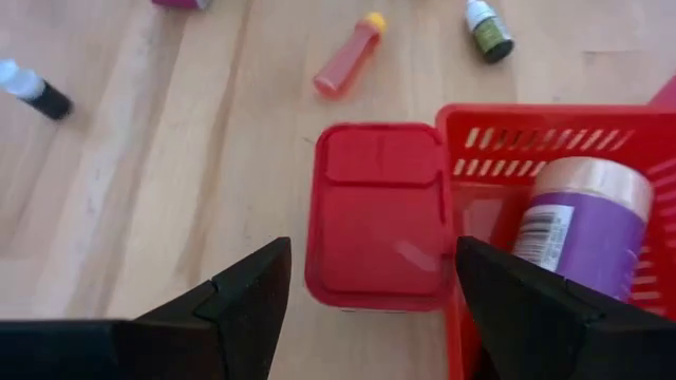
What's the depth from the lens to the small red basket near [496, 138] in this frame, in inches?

I'd say 6.4 in.

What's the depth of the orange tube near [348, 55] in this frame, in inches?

I'd say 8.7 in.

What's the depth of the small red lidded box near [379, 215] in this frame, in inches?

I'd say 4.5 in.

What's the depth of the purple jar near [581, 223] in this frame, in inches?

I'd say 5.5 in.

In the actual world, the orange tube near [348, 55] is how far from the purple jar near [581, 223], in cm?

The distance is about 16.1 cm.

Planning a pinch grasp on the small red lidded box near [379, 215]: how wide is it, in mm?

Something like 45 mm.

